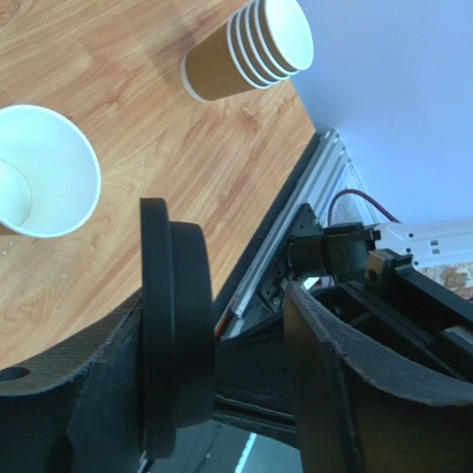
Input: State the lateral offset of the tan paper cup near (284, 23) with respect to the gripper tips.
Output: right 6.0 centimeters
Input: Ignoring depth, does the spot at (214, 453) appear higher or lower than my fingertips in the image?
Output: lower
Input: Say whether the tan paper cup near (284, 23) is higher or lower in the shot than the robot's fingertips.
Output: higher
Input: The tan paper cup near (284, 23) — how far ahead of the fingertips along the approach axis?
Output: 37.4 centimeters
